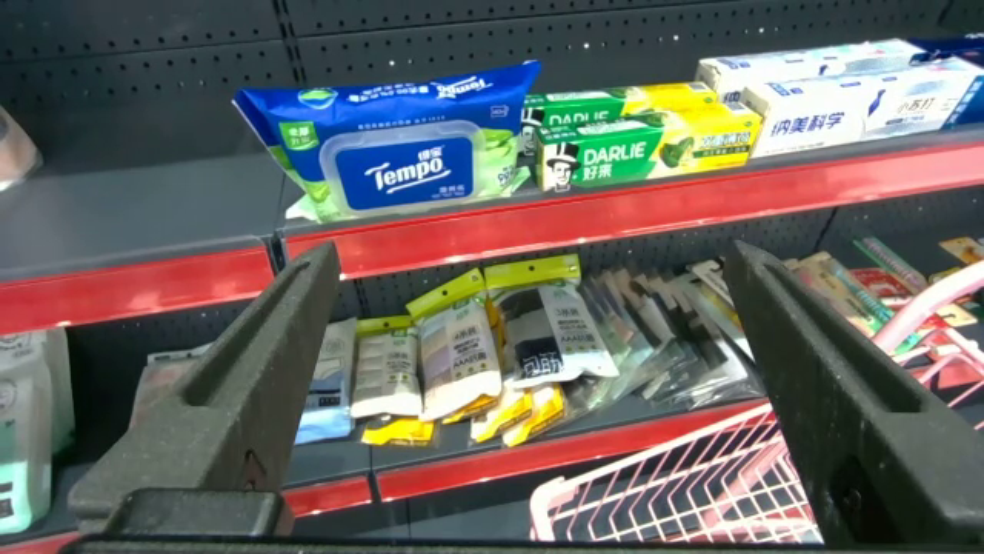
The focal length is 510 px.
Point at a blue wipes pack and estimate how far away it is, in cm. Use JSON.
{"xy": [391, 148], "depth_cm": 36.4}
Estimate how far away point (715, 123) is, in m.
0.468
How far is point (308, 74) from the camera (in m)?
0.595
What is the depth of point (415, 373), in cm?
77.8
